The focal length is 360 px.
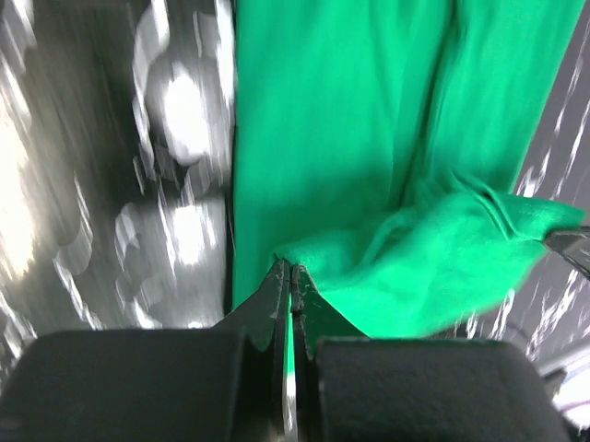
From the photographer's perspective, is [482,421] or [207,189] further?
[207,189]

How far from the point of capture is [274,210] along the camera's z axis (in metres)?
0.186

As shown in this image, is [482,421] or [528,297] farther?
[528,297]

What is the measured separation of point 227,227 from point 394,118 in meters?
0.109

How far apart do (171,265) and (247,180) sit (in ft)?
0.187

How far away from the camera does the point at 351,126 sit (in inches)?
7.38

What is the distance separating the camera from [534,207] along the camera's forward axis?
224 millimetres

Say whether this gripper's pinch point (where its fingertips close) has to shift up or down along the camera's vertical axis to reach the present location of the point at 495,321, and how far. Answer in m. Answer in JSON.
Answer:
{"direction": "down", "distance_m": 0.085}

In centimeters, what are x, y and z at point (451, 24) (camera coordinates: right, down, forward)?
(8.5, -11.1, 19.6)

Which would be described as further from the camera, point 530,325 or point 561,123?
point 530,325

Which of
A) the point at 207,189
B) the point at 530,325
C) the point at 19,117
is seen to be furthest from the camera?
the point at 530,325

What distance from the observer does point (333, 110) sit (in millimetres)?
179

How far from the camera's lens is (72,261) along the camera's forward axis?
0.509ft

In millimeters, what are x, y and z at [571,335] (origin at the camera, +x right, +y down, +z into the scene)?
(396, 161, 512)

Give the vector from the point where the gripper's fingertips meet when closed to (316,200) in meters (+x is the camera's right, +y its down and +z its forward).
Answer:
(0.013, -0.032, 0.045)

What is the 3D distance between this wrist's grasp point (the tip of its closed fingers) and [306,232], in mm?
52

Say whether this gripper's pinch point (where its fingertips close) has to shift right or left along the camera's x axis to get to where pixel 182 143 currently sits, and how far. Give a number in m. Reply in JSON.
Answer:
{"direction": "left", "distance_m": 0.047}

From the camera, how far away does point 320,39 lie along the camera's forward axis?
16.1cm

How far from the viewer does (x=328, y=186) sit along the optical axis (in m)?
0.195

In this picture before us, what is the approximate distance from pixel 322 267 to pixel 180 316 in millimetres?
81

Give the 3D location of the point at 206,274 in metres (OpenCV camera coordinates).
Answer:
(-0.048, 0.027, 0.190)

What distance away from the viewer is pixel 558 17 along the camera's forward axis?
0.224 metres

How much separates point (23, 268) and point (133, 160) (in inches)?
2.50

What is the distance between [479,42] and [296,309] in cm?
19.9

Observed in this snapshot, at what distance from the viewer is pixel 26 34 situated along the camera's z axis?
118 millimetres

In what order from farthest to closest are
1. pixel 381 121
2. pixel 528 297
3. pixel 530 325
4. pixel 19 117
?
pixel 530 325 > pixel 528 297 > pixel 381 121 > pixel 19 117

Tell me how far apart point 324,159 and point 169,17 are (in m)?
0.093
